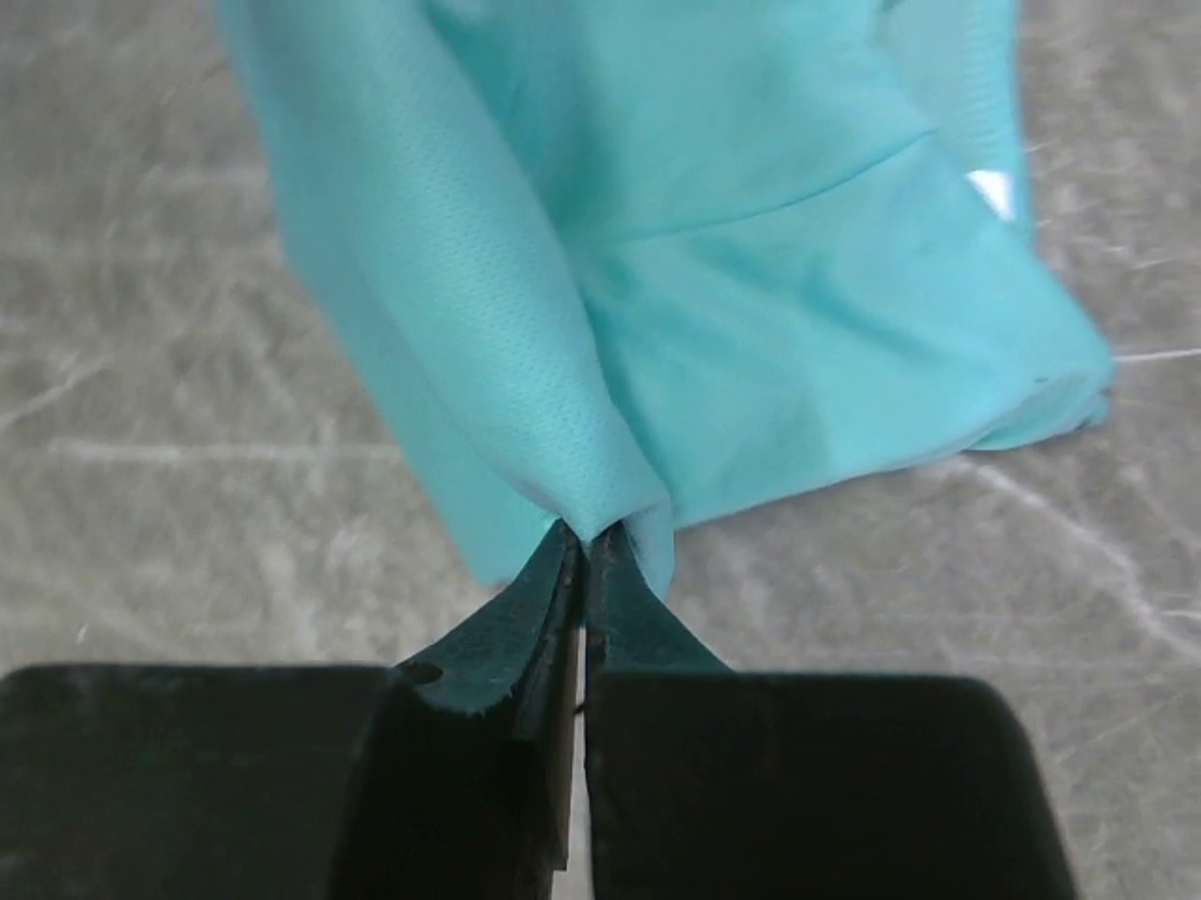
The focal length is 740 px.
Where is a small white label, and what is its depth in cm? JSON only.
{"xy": [991, 192], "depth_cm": 23.9}
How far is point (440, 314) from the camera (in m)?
0.139
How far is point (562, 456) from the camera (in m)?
0.136
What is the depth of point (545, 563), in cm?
11.7
